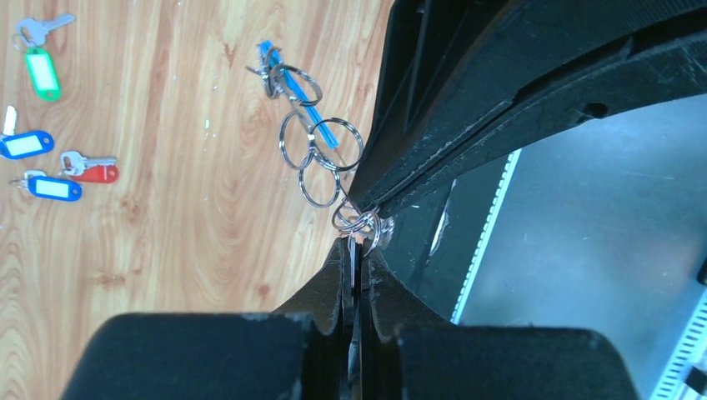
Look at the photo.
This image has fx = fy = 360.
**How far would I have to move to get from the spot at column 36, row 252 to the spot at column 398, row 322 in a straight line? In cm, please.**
47.6 cm

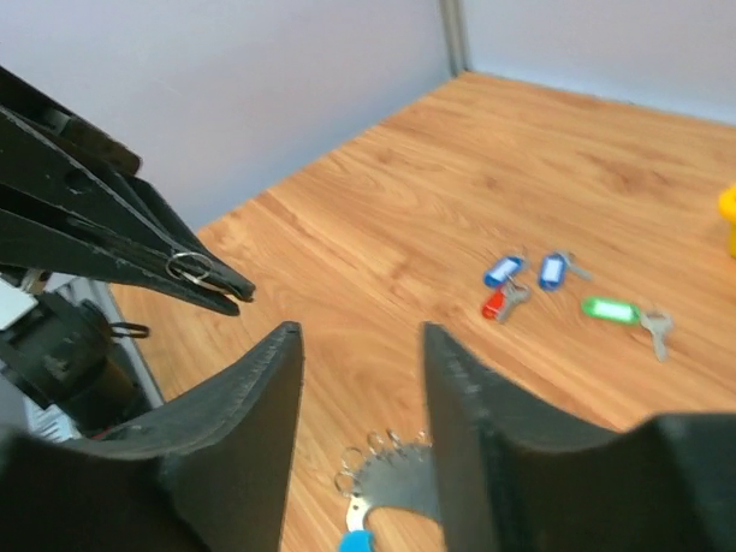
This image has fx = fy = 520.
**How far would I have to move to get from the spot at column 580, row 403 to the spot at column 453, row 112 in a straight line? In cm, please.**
55.8 cm

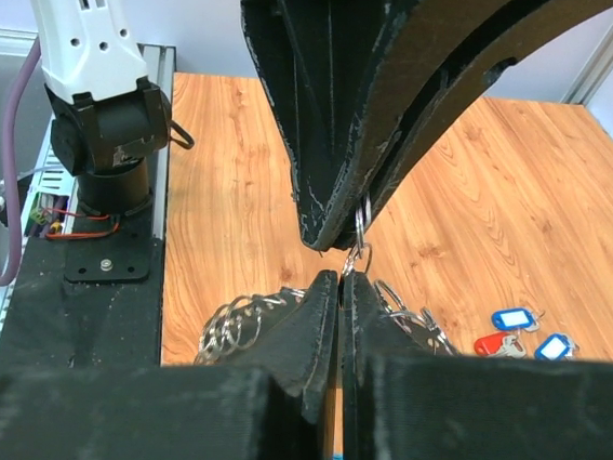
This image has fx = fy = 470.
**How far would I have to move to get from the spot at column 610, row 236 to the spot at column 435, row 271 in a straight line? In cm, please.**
28.1 cm

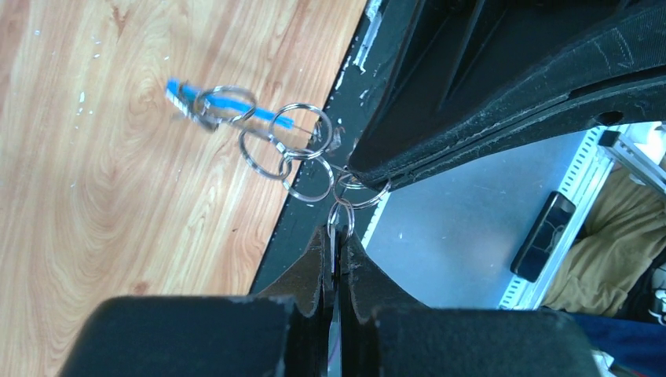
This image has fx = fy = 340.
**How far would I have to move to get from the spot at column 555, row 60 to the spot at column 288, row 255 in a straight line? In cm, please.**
37.0 cm

